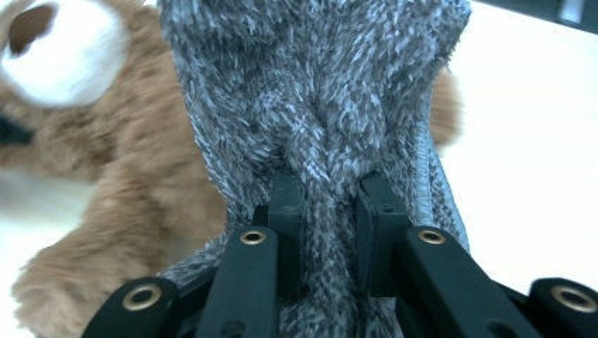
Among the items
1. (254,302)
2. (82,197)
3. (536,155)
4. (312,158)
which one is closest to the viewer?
(254,302)

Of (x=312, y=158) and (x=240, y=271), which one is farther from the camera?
(x=312, y=158)

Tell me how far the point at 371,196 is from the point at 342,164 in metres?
0.014

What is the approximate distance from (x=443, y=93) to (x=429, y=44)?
8.79 inches

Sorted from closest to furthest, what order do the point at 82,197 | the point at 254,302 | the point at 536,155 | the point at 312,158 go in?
the point at 254,302 → the point at 312,158 → the point at 82,197 → the point at 536,155

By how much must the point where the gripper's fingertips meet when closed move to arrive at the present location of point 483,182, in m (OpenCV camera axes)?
(0.142, 0.005, 0.137)

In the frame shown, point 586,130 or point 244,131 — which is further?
point 586,130

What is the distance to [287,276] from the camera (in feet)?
0.257

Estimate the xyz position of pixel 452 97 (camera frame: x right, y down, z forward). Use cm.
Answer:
(14.5, -6.7, 28.8)

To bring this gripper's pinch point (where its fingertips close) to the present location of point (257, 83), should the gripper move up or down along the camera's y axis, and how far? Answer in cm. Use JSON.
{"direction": "up", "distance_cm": 3.4}

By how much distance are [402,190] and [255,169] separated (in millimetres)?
52

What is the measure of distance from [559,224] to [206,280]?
0.911 ft

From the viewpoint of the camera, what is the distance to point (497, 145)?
10.46 inches

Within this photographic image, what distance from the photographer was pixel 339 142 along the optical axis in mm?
93

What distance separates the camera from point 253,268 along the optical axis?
0.061m

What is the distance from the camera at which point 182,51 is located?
0.297ft

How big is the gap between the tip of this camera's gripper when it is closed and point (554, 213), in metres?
0.232

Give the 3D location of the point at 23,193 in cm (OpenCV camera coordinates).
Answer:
(-21.2, 1.9, 23.5)

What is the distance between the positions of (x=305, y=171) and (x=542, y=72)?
0.340 meters

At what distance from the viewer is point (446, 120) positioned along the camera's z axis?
0.906 ft

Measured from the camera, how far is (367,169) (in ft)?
0.308

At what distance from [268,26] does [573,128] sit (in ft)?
1.040

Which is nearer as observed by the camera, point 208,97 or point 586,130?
point 208,97

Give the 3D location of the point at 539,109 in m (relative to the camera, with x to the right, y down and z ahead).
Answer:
(0.227, -0.056, 0.286)

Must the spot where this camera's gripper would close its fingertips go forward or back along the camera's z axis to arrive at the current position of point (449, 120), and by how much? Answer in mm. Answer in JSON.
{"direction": "forward", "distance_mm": 164}

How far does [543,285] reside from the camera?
0.060 m

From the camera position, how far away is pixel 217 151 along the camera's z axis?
9.6 cm
